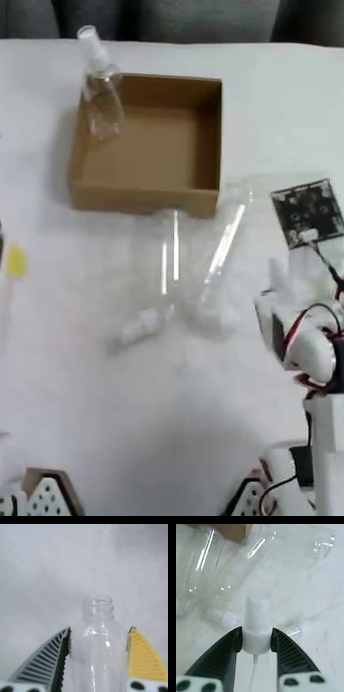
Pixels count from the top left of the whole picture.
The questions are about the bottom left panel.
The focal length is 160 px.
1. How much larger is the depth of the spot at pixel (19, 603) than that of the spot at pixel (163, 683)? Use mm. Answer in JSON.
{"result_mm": 121}
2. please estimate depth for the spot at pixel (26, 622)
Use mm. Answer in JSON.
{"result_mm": 197}
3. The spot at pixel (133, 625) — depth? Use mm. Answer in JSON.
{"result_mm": 182}
